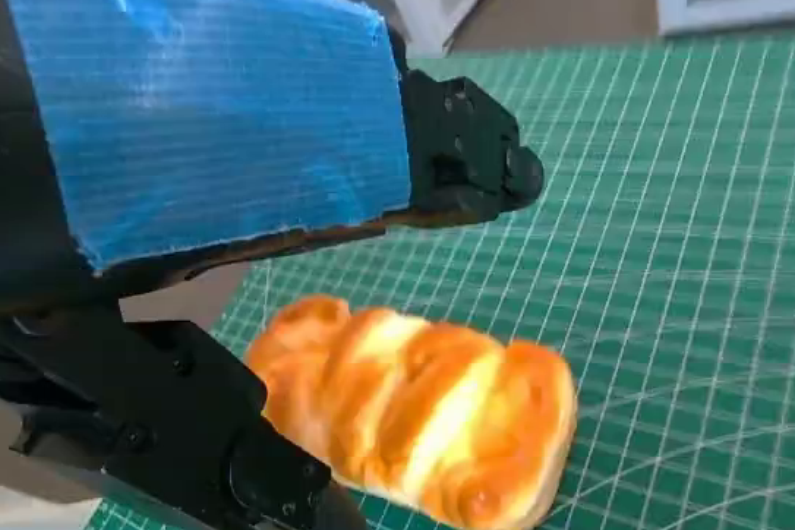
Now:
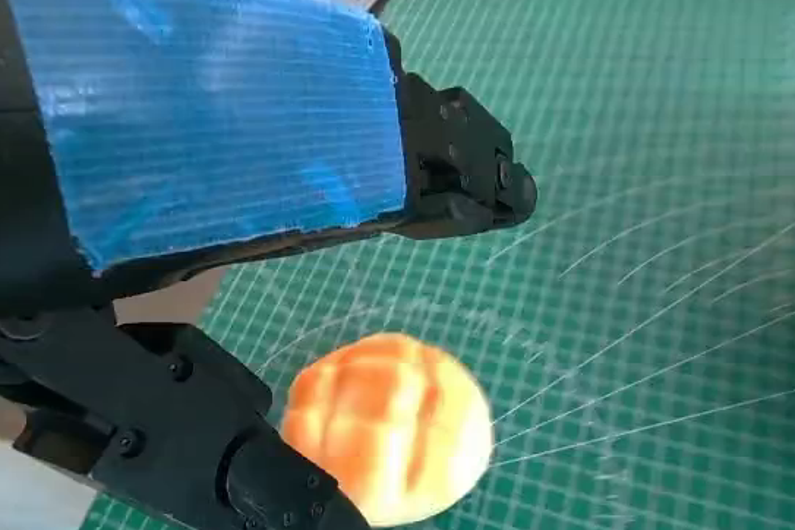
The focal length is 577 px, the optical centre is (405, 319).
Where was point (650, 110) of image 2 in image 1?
[694, 241]
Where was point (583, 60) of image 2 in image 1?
[600, 155]
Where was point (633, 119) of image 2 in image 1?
[664, 257]
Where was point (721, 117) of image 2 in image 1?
out of view
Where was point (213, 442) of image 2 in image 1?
on the gripper
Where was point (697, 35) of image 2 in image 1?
[783, 103]
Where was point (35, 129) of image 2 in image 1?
on the gripper
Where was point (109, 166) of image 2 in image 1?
on the gripper
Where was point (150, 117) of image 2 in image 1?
on the gripper
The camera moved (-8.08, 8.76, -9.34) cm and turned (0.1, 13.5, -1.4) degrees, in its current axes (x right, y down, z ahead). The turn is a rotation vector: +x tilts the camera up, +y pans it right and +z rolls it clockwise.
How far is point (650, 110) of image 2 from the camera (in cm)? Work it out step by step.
In image 1: (694, 241)
Lens distortion: small
Without the rotation = (694, 241) rotated by (-0.1, -13.5, 1.4) degrees = (541, 253)
Parallax in y = 253 - 110 = 143 px
Pixels from centre = 253 - 319 = -66 px
Depth = (focal length * move down - pixels from centre * move ahead) / parallax = (577 * 8.76 - (-66) * (-9.34)) / 143 = (5054.52 - 616.44) / 143 = 4438.08 / 143 = 31.0 cm
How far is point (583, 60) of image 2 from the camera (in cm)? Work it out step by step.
In image 1: (600, 155)
Lens distortion: small
Without the rotation = (600, 155) rotated by (-0.1, -13.5, 1.4) degrees = (461, 167)
Parallax in x = 461 - 583 = -122 px
Pixels from centre = 461 - 405 = 56 px
Depth = (focal length * move right - pixels from centre * move ahead) / parallax = (577 * (-8.08) - 56 * (-9.34)) / (-122) = (-4662.16 - (-523.04)) / (-122) = -4139.12 / (-122) = 33.9 cm
